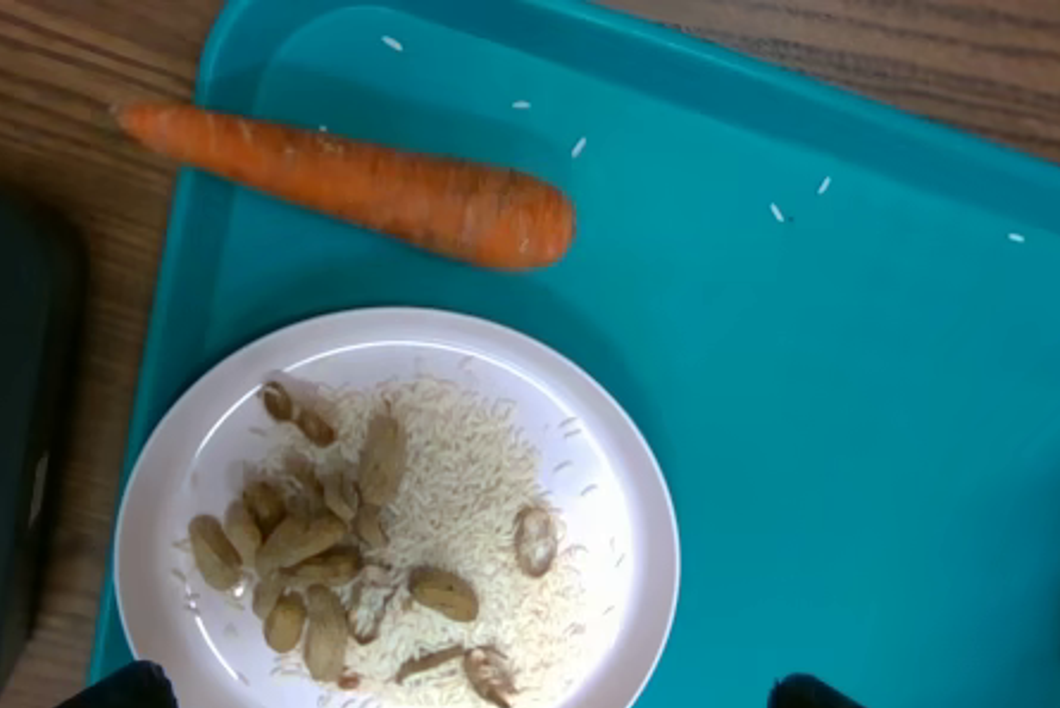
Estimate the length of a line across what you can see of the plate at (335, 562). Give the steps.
Physical size ≈ 18.5 cm
Opposite edges: (115, 562), (677, 562)
Size in the image = 677 - 115 = 562 px
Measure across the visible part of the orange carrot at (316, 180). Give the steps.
Physical size ≈ 12.1 cm
Opposite edges: (147, 147), (572, 232)
Size in the image = √((572 - 147)² + (232 - 147)²) = 433 px
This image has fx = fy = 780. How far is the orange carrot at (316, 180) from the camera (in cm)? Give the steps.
Depth = focal length × physical size / size in the image = 780 × 12.1 / 433 = 21.8 cm
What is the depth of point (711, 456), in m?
0.273
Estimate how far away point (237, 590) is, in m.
0.267
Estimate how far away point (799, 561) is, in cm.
28.7
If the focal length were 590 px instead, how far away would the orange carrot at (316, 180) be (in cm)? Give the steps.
Depth = focal length × physical size / size in the image = 590 × 12.1 / 433 = 16.5 cm
